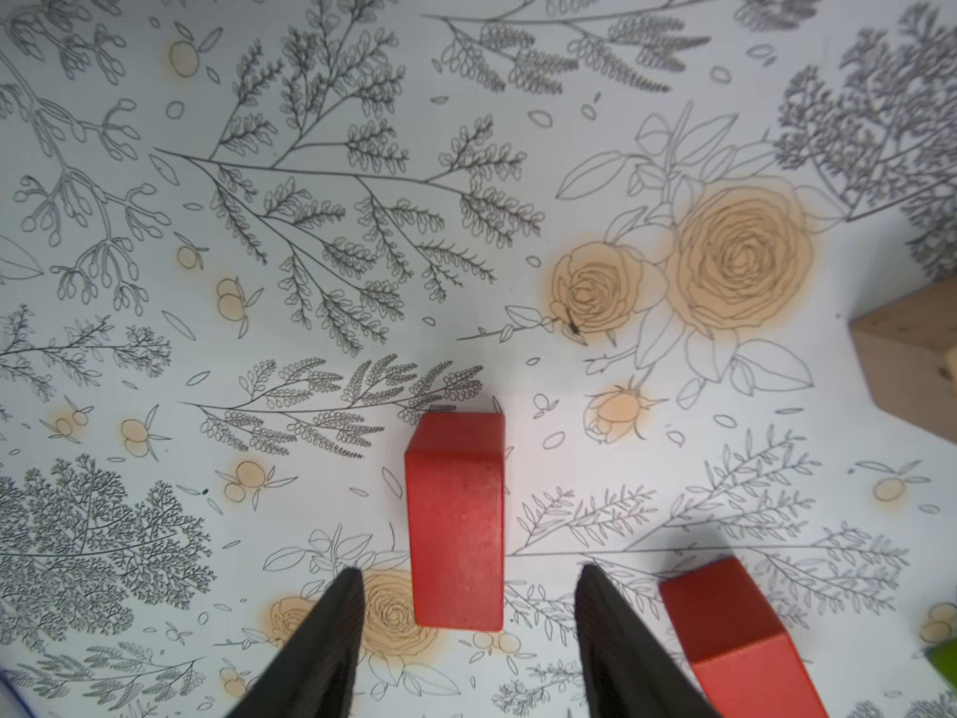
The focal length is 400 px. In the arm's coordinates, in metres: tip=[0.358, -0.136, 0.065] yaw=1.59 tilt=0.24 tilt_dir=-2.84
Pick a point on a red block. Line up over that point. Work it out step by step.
Red block: at (455, 528)
Spot straight below the gripper: (469, 522)
Gap right in the image ≈ -0.004 m
Gap up in the image ≈ -0.002 m
Image right, in the arm's axes = (cos(yaw), sin(yaw)) = (cos(1.59), sin(1.59)) = (-0.019, 1.000)
Image up, in the arm's axes = (-sin(yaw), cos(yaw)) = (-1.000, -0.019)
Move = gap right × image right + gap up × image up = -0.004 × (-0.019, 1.000) + (-0.002) × (-1.000, -0.019) = (0.002, -0.004) m
Goal = tip + move = (0.358, -0.136) + (0.002, -0.004) = (0.360, -0.140) m
Length of the move = √(0.002² + (-0.004)²) = 0.004 m
Lined up before the move (within 0.02 m)? 0.004 < 0.02, so yes
